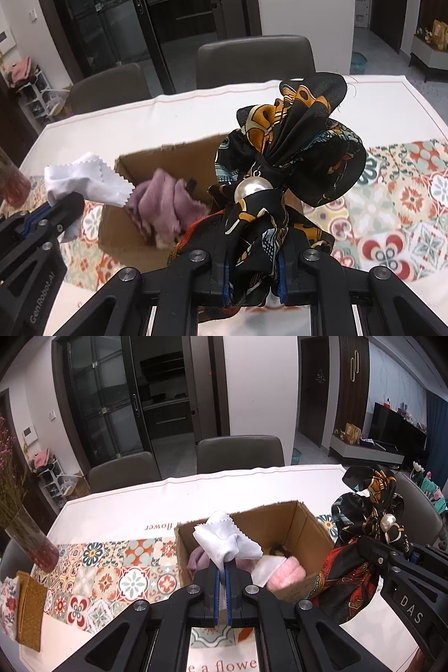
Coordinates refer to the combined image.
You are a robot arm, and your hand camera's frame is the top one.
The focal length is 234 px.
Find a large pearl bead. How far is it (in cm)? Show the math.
Location: (251, 190)
Endpoints: (235, 193), (266, 180)
Apparent size = sqrt((266 - 235)^2 + (193 - 180)^2) = 34 px
True size ≈ 1.5 cm
Depth = focal length * true size / apparent size = 234 * 1.5 / 34 = 10.3 cm
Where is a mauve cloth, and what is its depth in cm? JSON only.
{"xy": [166, 207], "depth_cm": 29.7}
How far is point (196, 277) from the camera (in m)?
0.068
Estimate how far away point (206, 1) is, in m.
2.790
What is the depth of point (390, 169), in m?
0.415
